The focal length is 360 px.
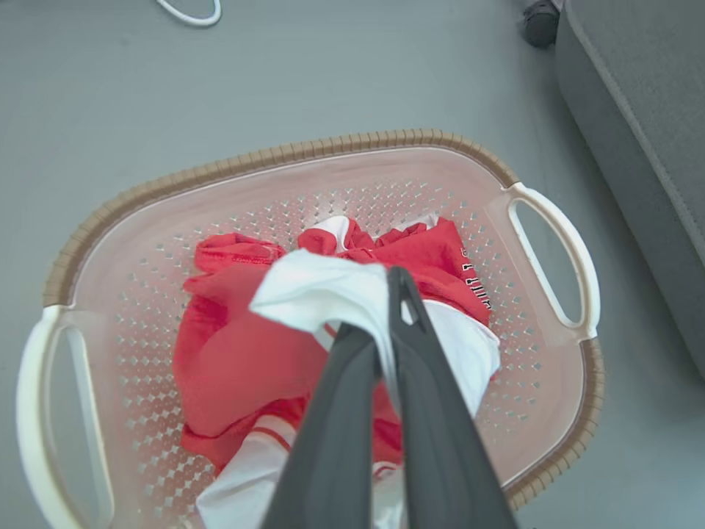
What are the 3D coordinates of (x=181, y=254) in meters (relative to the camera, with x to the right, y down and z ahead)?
(-0.121, -0.007, 0.270)

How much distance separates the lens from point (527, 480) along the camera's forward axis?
0.602 feet

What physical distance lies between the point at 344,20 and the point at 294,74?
0.119m

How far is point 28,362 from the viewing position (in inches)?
6.71

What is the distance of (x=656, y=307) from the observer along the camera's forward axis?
0.384 metres

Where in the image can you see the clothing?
(241, 352)

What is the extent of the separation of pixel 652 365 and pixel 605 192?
0.731ft

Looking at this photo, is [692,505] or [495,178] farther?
[692,505]

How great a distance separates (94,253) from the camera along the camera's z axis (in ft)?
0.683

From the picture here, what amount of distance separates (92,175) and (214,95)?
0.152 metres

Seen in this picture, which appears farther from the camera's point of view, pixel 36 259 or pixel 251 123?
pixel 251 123

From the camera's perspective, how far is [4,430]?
0.311 metres

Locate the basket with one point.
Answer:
[277, 159]

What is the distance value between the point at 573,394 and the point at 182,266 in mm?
284

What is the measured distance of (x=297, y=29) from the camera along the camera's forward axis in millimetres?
461

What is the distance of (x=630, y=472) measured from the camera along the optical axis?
1.074 feet

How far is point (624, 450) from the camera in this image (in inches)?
13.15

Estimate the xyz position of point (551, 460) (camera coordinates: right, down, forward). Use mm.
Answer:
(111, 110, 189)
